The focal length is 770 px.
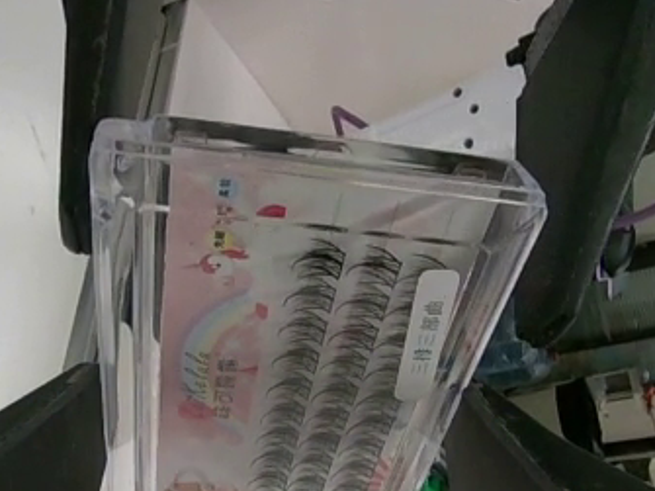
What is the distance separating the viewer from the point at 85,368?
0.457 feet

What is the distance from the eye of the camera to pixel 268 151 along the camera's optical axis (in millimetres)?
106

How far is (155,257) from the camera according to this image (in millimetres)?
112

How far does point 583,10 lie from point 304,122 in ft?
2.749

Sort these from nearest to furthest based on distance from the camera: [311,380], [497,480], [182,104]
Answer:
1. [497,480]
2. [311,380]
3. [182,104]

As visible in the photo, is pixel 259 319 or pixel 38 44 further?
pixel 38 44

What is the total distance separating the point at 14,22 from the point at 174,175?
0.532 m

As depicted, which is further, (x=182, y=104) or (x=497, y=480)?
(x=182, y=104)

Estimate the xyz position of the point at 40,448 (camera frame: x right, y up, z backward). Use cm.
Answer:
(-4.1, -2.9, -10.7)

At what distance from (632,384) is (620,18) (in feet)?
18.276

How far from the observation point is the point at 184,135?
106 mm

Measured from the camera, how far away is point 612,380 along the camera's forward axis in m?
5.264

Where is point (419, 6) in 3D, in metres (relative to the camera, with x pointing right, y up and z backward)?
(0.094, 0.245, -0.815)

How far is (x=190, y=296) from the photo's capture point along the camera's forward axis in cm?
11.6

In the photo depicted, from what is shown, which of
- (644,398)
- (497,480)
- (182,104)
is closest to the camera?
(497,480)

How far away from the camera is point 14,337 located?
48.9cm

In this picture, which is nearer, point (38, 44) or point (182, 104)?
point (38, 44)

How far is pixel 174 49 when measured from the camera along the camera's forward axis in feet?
2.495

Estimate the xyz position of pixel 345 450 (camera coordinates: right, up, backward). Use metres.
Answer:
(0.003, -0.037, -0.137)

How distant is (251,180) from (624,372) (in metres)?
5.518

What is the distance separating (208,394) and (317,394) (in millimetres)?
19

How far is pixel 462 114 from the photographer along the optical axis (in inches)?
19.84

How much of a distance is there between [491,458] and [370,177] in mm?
43
